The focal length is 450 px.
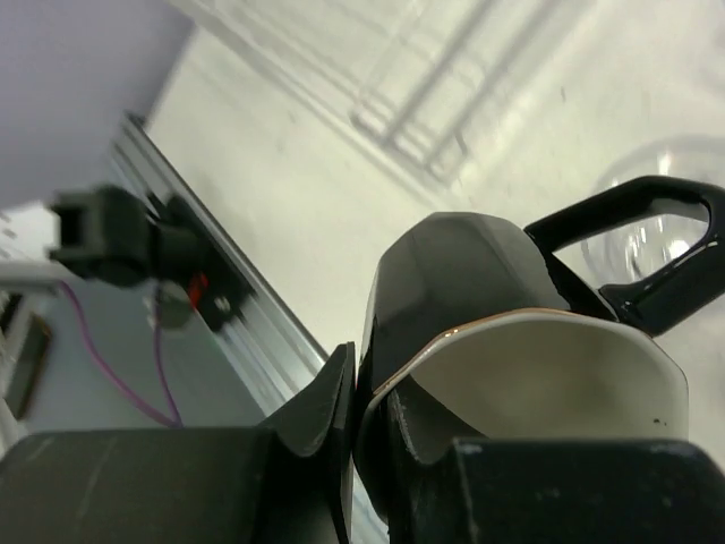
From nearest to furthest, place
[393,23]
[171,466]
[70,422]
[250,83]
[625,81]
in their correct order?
[171,466], [625,81], [393,23], [250,83], [70,422]

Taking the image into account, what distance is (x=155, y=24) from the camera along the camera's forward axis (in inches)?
23.54

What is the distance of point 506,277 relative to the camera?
0.118 meters

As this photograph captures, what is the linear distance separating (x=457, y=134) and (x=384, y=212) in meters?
0.091

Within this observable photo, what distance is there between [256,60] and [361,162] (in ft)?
0.731

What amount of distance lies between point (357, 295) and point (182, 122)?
382 mm

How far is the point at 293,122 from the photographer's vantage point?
0.481 meters

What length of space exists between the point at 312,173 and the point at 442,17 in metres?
0.188

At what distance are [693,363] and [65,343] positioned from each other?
0.818m

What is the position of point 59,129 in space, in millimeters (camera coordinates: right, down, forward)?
(-432, -206, 609)

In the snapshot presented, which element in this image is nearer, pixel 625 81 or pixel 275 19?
pixel 625 81

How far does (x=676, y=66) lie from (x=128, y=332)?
659 mm

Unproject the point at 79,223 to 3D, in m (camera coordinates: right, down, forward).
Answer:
(-0.268, -0.051, 0.405)

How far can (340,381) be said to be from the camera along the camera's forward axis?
99mm

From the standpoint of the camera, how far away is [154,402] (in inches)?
22.11

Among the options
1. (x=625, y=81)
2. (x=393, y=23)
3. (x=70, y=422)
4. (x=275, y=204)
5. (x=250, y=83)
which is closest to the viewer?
(x=625, y=81)

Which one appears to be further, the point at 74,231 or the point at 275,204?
the point at 275,204

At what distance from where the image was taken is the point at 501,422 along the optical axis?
148mm

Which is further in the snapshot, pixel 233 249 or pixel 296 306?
pixel 233 249

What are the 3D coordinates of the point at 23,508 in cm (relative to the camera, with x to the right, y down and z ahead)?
(-2.4, 1.6, 3.1)

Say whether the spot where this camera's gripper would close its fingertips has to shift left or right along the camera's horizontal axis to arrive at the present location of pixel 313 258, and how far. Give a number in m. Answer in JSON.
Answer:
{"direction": "left", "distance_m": 0.057}

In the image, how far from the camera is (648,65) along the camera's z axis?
299 mm

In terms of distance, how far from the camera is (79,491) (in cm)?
3.1

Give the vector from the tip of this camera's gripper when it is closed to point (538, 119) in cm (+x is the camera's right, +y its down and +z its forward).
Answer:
(12.8, -13.9, 18.7)

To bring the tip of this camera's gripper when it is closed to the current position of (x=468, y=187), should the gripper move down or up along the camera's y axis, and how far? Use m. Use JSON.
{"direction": "up", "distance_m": 0.092}

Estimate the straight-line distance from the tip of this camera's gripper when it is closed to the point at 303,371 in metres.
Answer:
0.295

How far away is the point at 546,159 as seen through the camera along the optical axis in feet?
1.082
